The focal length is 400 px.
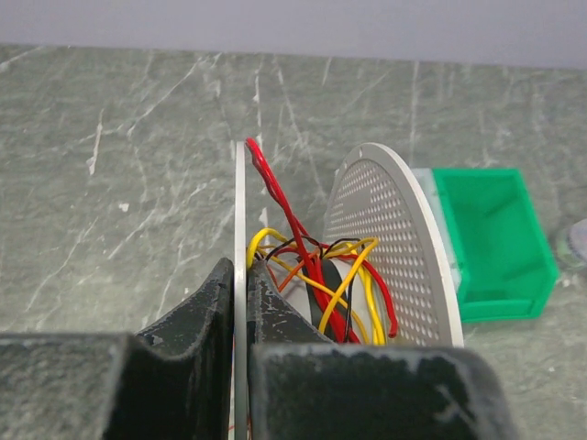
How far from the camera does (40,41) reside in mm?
563

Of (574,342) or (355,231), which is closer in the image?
(355,231)

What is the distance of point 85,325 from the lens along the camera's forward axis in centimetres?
42.4

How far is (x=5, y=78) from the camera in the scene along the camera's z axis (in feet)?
1.742

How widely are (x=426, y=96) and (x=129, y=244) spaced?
50.7 centimetres

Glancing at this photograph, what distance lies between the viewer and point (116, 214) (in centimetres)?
48.2

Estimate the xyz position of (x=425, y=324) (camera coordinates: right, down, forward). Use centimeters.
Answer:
(4.4, 3.5, 13.6)

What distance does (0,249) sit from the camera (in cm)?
43.8

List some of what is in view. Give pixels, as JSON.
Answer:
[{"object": "cables", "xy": [314, 275]}]

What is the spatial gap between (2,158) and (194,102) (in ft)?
0.876

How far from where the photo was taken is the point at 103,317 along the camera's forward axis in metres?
0.431

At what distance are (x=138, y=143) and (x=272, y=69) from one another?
0.243 metres

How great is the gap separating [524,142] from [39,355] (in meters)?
0.741

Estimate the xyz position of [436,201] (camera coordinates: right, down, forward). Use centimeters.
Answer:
(16.6, -2.2, 48.1)

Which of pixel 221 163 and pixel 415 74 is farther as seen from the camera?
pixel 415 74

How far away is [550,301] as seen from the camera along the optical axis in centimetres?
54.4

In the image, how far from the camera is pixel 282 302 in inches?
4.04

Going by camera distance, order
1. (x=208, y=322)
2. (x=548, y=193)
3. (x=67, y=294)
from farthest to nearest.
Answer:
1. (x=548, y=193)
2. (x=67, y=294)
3. (x=208, y=322)
